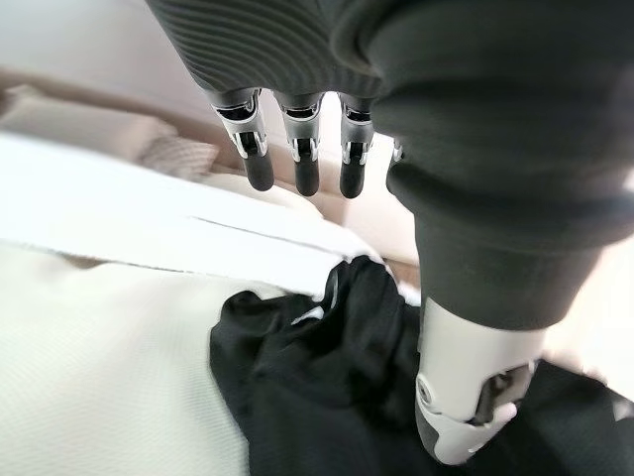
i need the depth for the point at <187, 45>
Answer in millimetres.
~69 mm
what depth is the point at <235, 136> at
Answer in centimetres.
~14.3 cm
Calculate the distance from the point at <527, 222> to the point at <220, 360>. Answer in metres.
~0.164 m
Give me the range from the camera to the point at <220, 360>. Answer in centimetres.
~17.2 cm
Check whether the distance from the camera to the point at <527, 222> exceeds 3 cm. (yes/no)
Yes
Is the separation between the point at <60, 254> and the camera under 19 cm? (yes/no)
No
